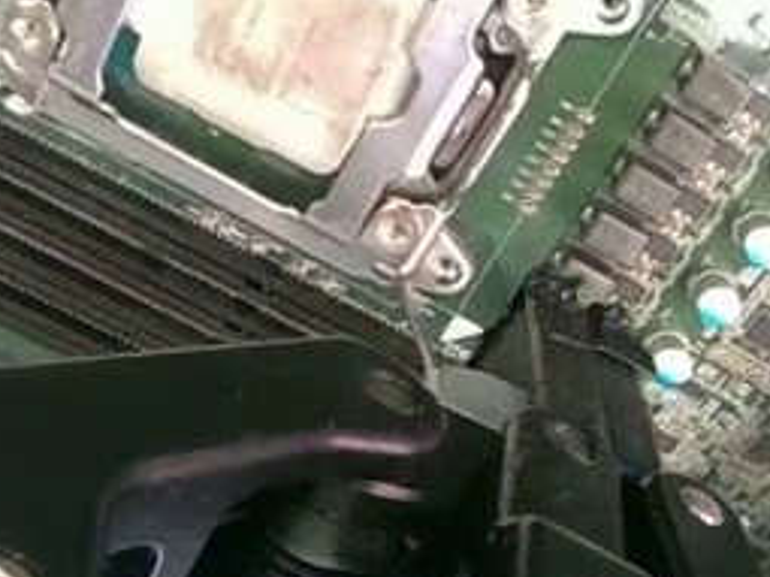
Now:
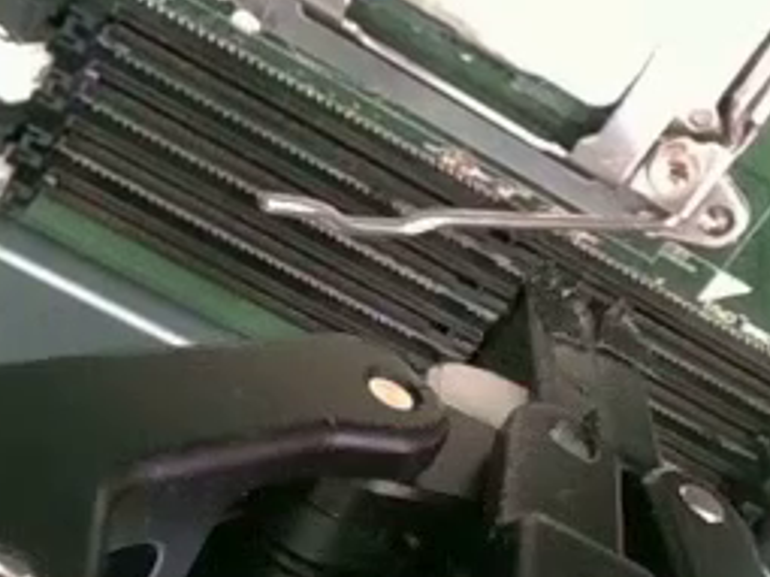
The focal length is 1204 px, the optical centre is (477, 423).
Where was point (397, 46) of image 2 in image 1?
[149, 125]
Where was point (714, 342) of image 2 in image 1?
hidden
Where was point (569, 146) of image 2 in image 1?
[302, 209]
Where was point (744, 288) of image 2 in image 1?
[478, 329]
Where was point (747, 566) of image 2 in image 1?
on the gripper
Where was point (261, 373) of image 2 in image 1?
on the gripper
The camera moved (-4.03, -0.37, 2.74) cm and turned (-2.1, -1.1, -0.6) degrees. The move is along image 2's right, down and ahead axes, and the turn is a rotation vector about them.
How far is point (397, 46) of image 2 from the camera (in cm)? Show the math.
In image 1: (149, 125)
Lens distortion: small
Corrected for the turn = (149, 125) rotated by (2.1, 1.1, 0.6) degrees = (174, 76)
Parallax in x = 174 - 397 = -223 px
Pixels from centre = 174 - 477 = -303 px
Depth = (focal length * move right - pixels from centre * move ahead) / parallax = (1204 * (-4.03) - (-303) * 2.74) / (-223) = (-4852.12 - (-830.22)) / (-223) = -4021.9 / (-223) = 18.0 cm
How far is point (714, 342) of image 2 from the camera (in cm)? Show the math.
In image 1: hidden, so can't triangulate
Depth by eye ~ 20.6 cm
